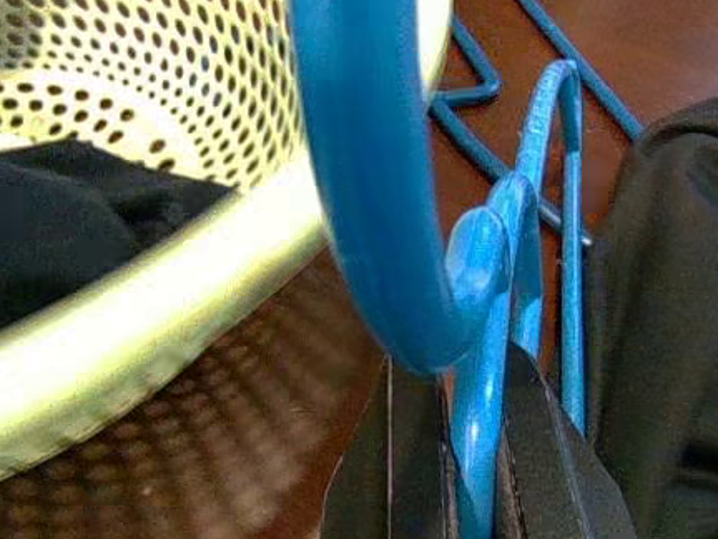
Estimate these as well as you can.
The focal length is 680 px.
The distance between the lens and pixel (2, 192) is 155 millimeters.
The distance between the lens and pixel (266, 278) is 97 millimeters.
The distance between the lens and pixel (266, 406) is 200 millimeters.
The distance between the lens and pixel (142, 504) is 180 millimeters.
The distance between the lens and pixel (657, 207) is 214 millimeters.
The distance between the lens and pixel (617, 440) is 171 millimeters.
